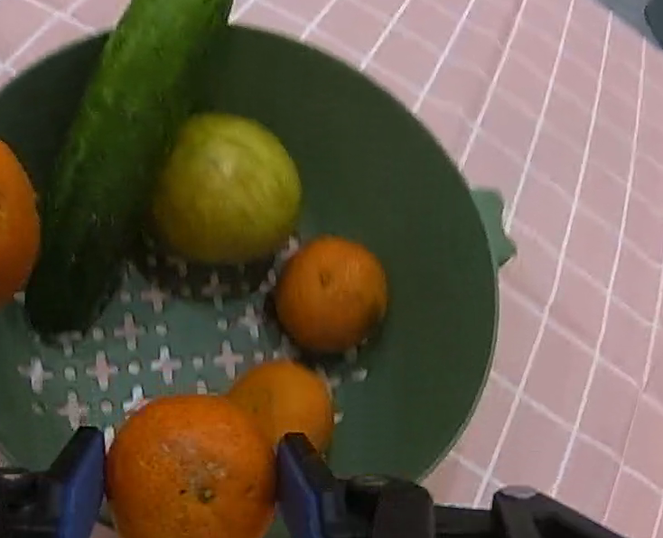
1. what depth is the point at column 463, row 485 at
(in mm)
About 291 millimeters from the camera.
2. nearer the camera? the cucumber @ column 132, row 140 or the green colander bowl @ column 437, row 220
The cucumber.
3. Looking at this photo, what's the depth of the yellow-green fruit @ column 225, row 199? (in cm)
Depth: 24.5 centimeters.
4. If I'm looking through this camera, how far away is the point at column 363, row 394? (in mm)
Close to 275 millimeters.
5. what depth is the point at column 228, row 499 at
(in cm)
Maybe 13.3 centimeters.
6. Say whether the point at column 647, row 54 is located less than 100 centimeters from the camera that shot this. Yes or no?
yes
